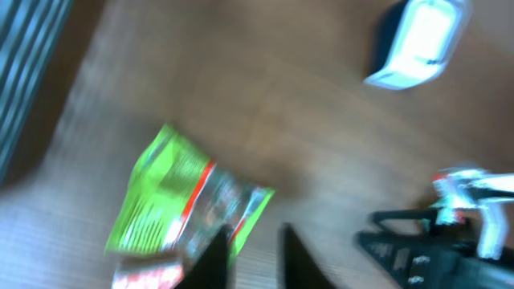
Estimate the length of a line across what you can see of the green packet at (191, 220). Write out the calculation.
Actual span ≈ 16.8 cm
Endpoints: (128, 183), (240, 248)
Span in the image = sqrt((240 - 128)^2 + (248 - 183)^2) = 129 px
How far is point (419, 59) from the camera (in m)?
0.373
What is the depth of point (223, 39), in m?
0.341
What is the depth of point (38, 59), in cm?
22.6
